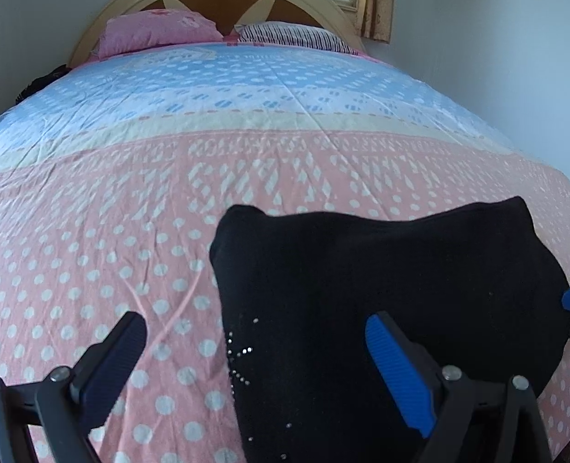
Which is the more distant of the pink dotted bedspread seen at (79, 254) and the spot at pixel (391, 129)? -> Looks like the spot at pixel (391, 129).
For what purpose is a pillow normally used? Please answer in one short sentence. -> A pillow is normally used to support the head while a person rests or sleeps.
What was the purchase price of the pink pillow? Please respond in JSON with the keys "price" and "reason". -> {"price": null, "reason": "The price of the pillow cannot be determined from the photo."}
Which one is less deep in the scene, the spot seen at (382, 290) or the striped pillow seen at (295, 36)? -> The spot seen at (382, 290) is nearer.
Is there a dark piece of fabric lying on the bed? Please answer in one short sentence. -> Yes, a dark piece of fabric is lying on the bed.
